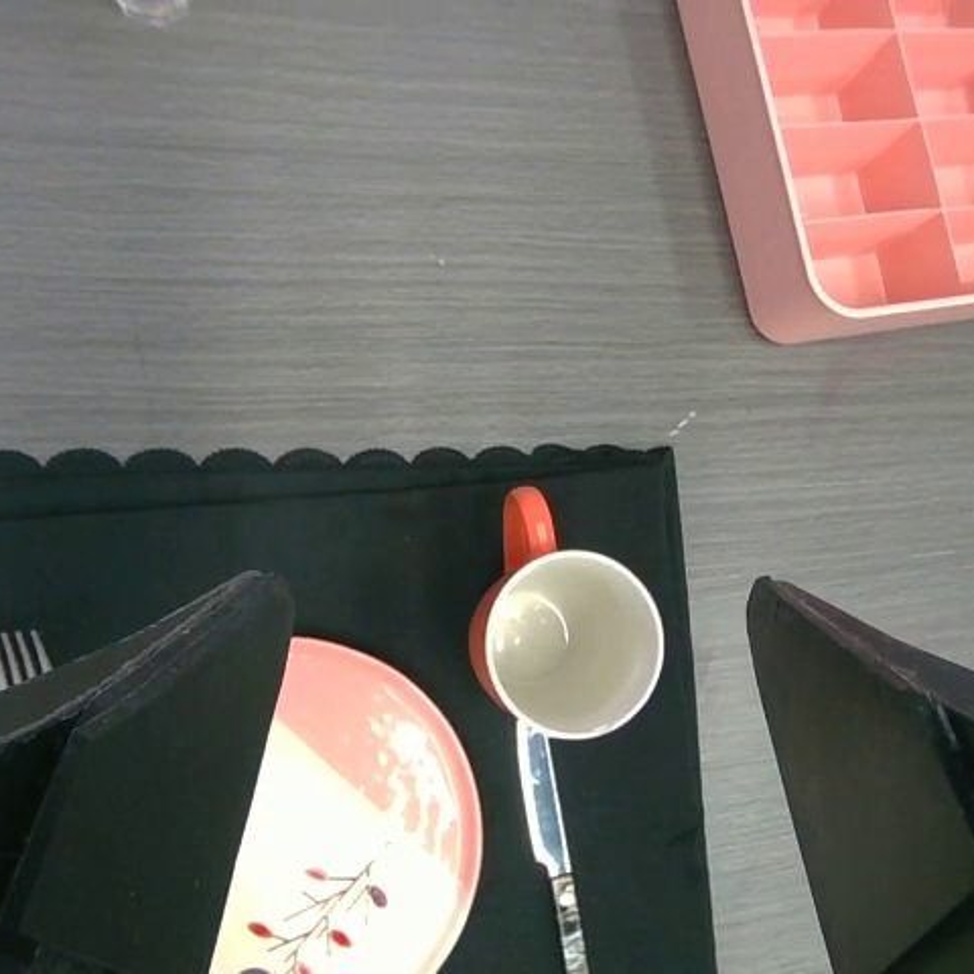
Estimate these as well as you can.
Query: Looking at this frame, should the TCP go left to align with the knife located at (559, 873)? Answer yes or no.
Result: No
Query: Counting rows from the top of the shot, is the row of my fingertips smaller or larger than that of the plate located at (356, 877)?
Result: Smaller
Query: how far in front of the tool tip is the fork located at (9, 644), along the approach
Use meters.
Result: 0.109
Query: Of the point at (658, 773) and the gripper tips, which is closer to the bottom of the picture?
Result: The point at (658, 773)
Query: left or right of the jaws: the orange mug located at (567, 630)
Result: right
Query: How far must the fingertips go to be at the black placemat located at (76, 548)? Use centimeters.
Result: 33.9
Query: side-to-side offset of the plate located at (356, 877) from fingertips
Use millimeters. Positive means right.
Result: -88
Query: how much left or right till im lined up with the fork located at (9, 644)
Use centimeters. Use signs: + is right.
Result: -25.3
